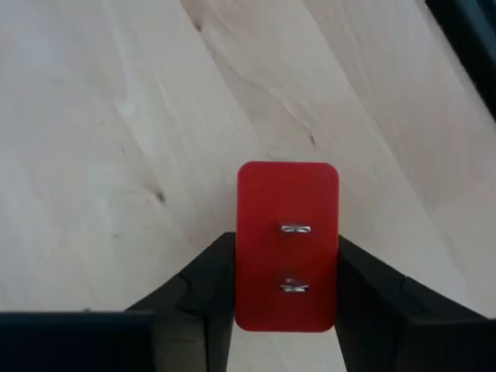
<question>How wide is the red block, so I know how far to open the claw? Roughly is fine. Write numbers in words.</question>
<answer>twenty-seven millimetres</answer>
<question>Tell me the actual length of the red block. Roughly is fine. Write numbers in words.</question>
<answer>forty-five millimetres</answer>
